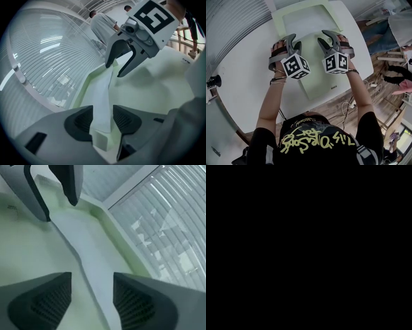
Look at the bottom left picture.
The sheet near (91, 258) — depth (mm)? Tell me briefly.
Seen from the camera, the sheet near (91, 258) lies at a depth of 228 millimetres.
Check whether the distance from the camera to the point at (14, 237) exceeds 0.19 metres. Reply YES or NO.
NO
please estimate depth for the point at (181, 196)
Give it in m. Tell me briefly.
Seen from the camera, the point at (181, 196) lies at a depth of 0.268 metres.
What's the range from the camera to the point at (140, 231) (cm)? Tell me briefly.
Seen from the camera, the point at (140, 231) lies at a depth of 34.7 centimetres.
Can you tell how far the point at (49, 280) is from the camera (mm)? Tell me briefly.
In this image, the depth of the point at (49, 280) is roughly 81 millimetres.
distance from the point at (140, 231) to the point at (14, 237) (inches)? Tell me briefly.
The real-world distance between the point at (140, 231) and the point at (14, 237) is approximately 13.3 inches.
